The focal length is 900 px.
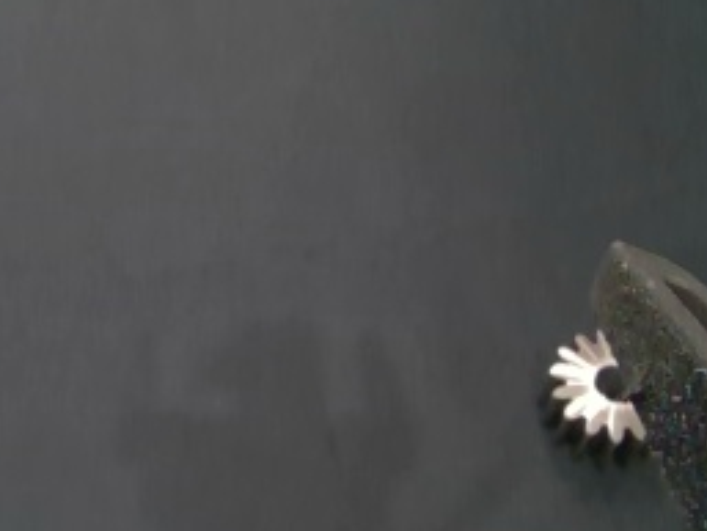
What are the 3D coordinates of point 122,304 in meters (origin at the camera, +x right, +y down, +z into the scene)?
(-0.119, 0.020, 0.445)

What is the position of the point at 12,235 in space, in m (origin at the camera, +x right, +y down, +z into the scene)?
(-0.186, -0.017, 0.466)

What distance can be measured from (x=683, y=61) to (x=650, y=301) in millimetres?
433

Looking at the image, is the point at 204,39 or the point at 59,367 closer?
the point at 59,367

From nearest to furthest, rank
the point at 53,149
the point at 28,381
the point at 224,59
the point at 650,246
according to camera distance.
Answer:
the point at 28,381
the point at 650,246
the point at 53,149
the point at 224,59

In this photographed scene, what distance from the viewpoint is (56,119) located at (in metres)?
0.50

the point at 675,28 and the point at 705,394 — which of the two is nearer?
the point at 705,394

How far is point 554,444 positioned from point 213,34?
30.2 cm

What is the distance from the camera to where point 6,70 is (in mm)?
523

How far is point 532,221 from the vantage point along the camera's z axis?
470mm

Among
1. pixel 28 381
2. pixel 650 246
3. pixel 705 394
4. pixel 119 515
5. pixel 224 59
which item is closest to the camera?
pixel 705 394

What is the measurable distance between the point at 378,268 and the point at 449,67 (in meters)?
0.14

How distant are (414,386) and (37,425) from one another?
18.1cm

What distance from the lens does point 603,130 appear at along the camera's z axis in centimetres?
49.8

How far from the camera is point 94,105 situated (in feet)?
1.67

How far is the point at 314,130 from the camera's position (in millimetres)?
500

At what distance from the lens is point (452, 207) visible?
47.5 cm

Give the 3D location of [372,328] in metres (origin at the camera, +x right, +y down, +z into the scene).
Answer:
(0.007, 0.031, 0.440)

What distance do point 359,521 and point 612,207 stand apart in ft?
0.66

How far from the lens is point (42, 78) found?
520 mm

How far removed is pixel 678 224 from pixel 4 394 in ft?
1.12

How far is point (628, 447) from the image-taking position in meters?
0.41

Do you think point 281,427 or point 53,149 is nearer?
point 281,427
